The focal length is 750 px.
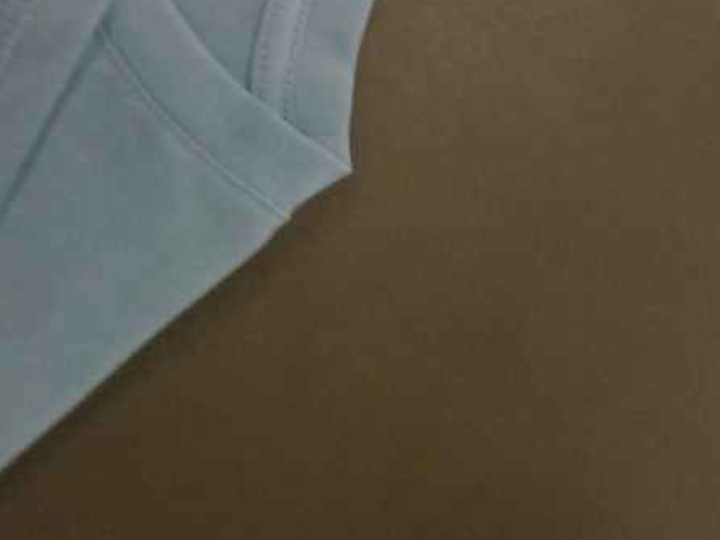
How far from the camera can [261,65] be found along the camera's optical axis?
0.578ft

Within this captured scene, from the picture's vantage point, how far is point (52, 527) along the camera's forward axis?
0.162 meters

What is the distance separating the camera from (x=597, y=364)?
0.212 metres

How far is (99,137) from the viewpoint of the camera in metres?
0.163

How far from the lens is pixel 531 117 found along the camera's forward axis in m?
0.204

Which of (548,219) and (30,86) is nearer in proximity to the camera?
(30,86)

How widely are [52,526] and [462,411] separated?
101 mm

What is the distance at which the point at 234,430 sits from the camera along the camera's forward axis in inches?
6.91

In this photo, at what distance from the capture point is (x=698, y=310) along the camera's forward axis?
225mm

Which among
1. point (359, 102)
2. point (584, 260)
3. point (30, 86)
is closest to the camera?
point (30, 86)

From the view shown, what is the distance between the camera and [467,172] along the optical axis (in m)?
0.197

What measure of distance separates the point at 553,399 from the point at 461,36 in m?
0.101

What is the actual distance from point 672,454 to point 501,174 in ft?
0.325

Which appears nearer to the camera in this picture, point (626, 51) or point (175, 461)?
point (175, 461)

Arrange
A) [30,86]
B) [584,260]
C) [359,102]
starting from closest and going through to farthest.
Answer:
1. [30,86]
2. [359,102]
3. [584,260]

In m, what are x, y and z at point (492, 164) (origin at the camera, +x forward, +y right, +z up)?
(0.200, 0.035, 0.028)

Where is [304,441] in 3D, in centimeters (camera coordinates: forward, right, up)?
(18.2, -1.4, -4.2)

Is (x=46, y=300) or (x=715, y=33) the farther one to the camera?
(x=715, y=33)

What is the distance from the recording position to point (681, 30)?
22.2 cm

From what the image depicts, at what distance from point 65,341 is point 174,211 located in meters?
0.036

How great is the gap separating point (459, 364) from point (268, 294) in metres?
0.055

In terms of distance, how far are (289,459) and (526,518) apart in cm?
7.0

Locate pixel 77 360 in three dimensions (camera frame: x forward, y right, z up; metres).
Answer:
(0.162, -0.061, -0.020)
